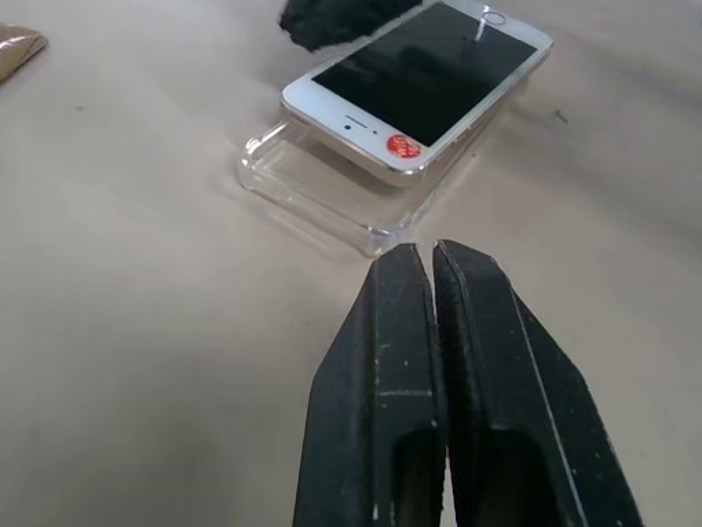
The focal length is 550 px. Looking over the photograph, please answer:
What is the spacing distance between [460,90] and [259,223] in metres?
0.087

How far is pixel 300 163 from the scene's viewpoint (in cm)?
17.7

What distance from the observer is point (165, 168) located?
0.547ft

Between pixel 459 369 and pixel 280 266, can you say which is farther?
pixel 280 266

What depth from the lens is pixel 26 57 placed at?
19.3 centimetres

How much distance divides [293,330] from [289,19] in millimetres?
105

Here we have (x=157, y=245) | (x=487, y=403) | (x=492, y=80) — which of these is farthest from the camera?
(x=492, y=80)

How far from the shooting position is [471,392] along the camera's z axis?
0.062 metres

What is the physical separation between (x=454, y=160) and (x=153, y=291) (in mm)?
108

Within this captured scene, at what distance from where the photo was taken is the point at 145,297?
5.36 inches

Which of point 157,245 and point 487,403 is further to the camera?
point 157,245

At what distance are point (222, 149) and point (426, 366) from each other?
13.2cm

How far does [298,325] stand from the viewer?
13.7 centimetres

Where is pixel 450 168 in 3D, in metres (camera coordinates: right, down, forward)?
(0.035, -0.033, 0.186)

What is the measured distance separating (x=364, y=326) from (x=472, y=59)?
16.1 cm

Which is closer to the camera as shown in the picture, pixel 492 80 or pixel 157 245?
pixel 157 245

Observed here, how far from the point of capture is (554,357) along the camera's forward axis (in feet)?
0.217

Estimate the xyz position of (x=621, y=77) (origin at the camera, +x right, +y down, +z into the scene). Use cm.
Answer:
(12.3, -8.5, 23.6)

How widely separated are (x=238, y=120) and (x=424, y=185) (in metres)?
0.068

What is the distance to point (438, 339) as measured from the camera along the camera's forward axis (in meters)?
0.070

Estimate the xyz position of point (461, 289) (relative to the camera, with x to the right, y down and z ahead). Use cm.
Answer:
(1.6, 0.4, 7.6)

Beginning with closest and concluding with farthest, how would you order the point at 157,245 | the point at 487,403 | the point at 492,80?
1. the point at 487,403
2. the point at 157,245
3. the point at 492,80

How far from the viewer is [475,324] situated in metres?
0.070
